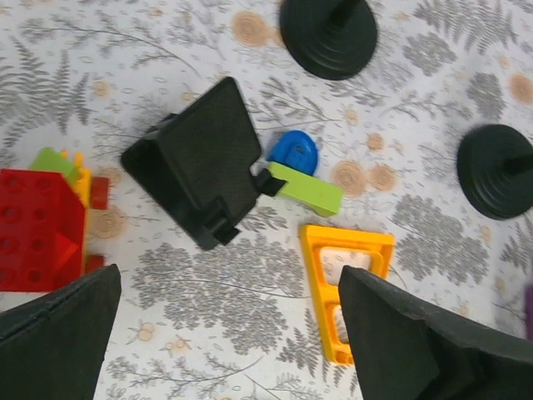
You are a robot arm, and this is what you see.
### are your jaws left of the black stand at (x=328, y=28)? Return a boolean.
True

### Which horizontal direction in the frame leads the black holder at (x=189, y=161) to the black stand at (x=328, y=28)?
Right.

### Is the green block at (x=50, y=162) positioned on the right or on the left of the black holder at (x=189, y=161), as seen in the image?
Left.

